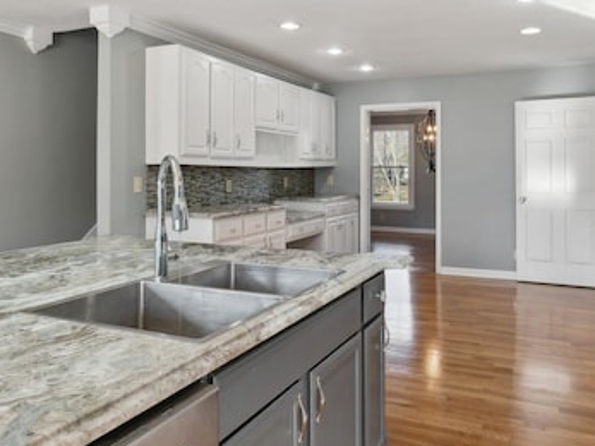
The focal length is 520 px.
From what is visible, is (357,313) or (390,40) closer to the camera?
(357,313)

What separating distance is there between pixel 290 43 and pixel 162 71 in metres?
1.24

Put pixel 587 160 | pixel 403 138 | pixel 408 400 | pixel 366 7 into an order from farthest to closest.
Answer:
pixel 403 138 → pixel 587 160 → pixel 366 7 → pixel 408 400

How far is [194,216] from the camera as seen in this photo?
13.2 ft

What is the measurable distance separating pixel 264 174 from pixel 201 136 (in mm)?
1867

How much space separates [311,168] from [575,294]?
3.36 m

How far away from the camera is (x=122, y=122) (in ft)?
12.5

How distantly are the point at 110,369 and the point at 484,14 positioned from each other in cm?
353

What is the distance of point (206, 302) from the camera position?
1578 mm

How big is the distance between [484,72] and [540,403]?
158 inches

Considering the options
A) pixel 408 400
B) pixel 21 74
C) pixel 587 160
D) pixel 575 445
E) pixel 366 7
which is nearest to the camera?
pixel 575 445

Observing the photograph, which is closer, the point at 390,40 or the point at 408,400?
the point at 408,400

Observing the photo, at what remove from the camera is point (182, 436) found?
0.99 m

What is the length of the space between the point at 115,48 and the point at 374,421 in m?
3.03

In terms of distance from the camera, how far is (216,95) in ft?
13.8

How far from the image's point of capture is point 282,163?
539 cm

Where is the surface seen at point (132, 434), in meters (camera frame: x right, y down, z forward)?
(-0.27, 0.34, 0.90)

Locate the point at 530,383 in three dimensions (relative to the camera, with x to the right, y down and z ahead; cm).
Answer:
(134, 90, 304)

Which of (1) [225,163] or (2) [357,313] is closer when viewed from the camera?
(2) [357,313]

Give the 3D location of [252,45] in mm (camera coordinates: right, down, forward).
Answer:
(-397, -1605, 4567)

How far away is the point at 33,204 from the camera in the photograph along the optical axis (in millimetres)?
4414

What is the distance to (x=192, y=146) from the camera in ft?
13.1

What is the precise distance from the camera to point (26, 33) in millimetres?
4116
